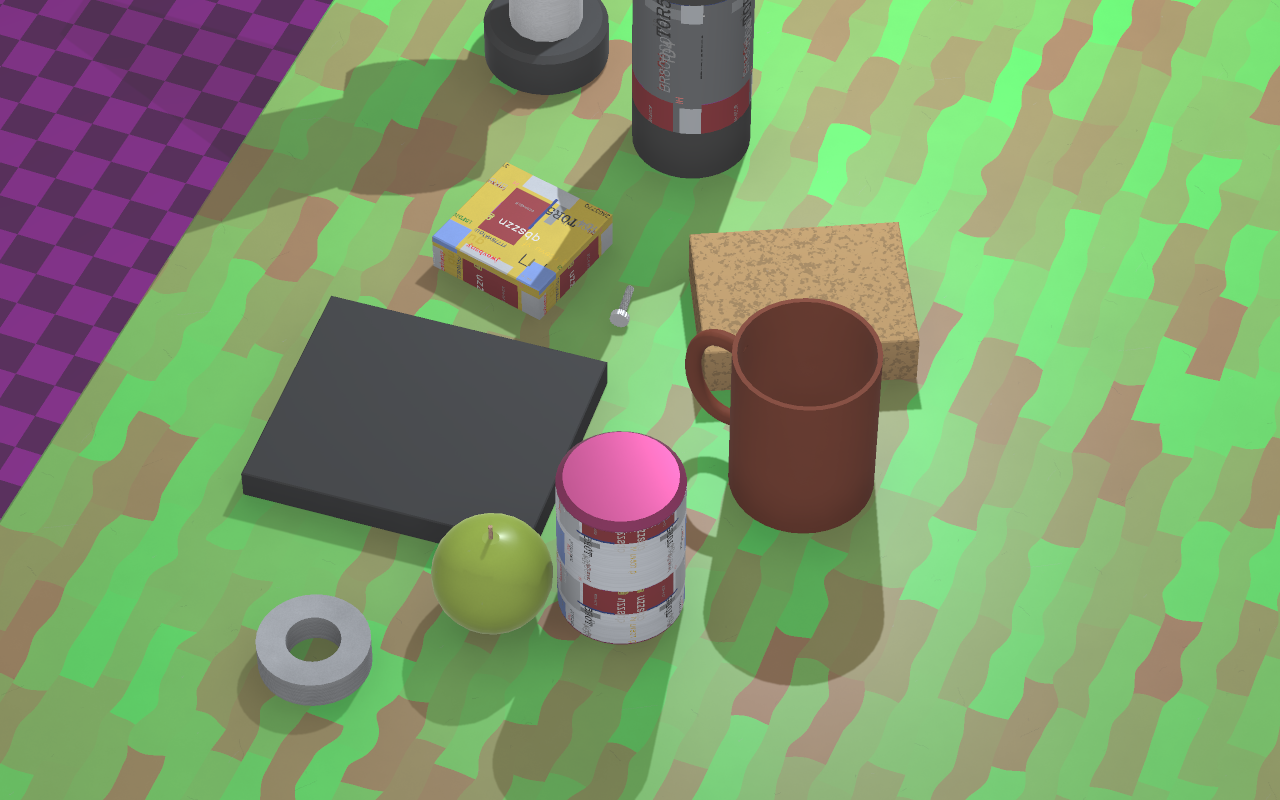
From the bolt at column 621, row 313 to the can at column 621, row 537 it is 0.3 meters.
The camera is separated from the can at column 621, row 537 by 2.3 meters.
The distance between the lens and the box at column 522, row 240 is 2.5 meters.
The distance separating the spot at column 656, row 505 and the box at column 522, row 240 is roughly 0.3 meters.
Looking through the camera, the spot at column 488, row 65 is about 2.6 meters away.
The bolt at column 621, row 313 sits 2.5 meters from the camera.
